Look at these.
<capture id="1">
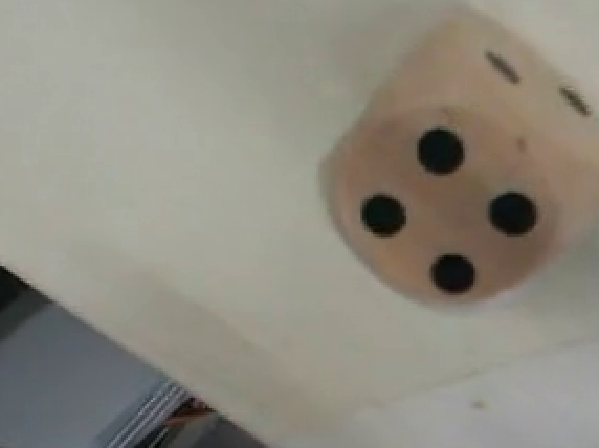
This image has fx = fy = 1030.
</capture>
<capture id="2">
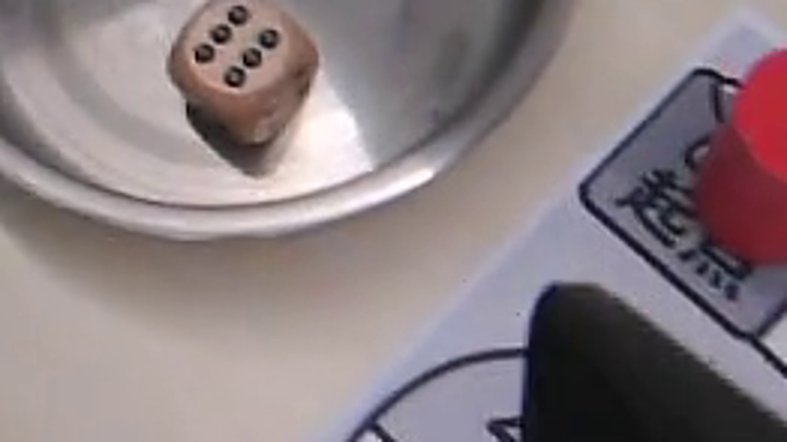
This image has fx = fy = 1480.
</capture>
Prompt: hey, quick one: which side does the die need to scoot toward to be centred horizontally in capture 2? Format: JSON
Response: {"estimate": "right"}

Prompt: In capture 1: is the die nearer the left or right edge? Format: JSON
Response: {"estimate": "right"}

